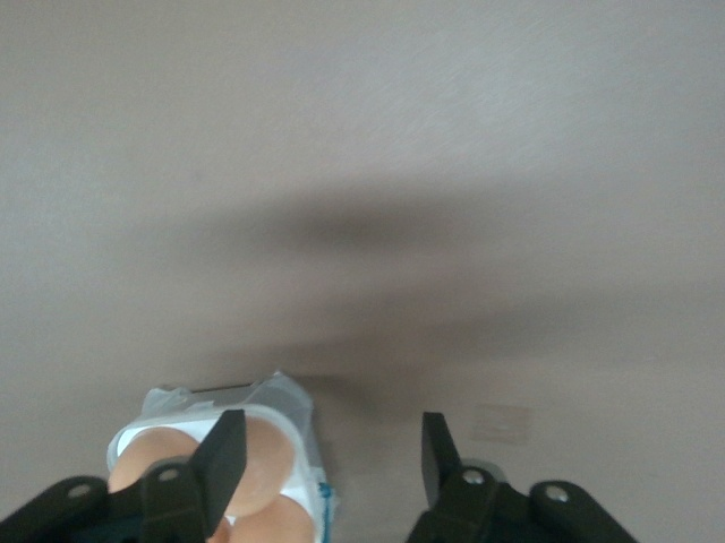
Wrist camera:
How much distance separates the camera from the box at <289, 408>, in mm? Leave out the unit.
Answer:
218
Distance of pixel <406, 292> from the lens, in mm? Leave out the unit.
Answer:
217
camera to pixel <511, 318> distance pls
I need it in mm. Leave out the unit.
Answer:
214
I want to know how far pixel <465, 294> is from the camera. I need it in mm. Leave out the unit.
Answer:
214
